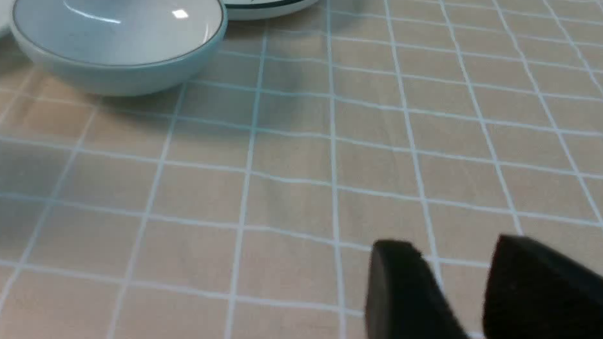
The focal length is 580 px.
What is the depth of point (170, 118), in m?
0.351
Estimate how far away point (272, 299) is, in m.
0.262
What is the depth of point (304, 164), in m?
0.330
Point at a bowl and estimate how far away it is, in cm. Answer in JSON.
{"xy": [118, 12], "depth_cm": 40.9}
